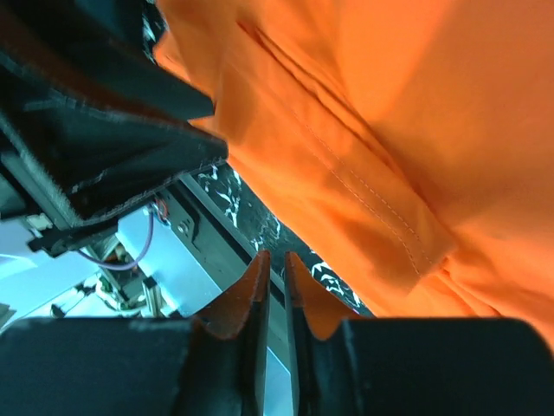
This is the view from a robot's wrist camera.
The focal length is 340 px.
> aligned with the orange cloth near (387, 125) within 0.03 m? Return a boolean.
False
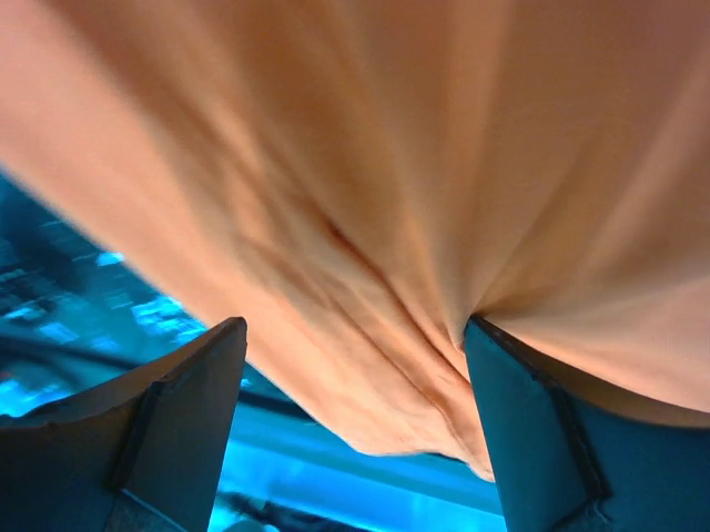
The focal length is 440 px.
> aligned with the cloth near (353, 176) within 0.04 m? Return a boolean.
False
